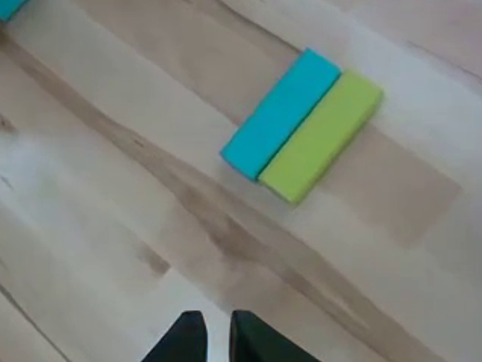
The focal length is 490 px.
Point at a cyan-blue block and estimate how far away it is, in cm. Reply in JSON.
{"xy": [300, 88], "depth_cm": 26.9}
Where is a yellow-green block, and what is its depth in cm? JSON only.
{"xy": [344, 109], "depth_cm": 26.1}
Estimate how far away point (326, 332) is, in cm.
26.6
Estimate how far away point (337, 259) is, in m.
0.268
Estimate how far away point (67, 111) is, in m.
0.322
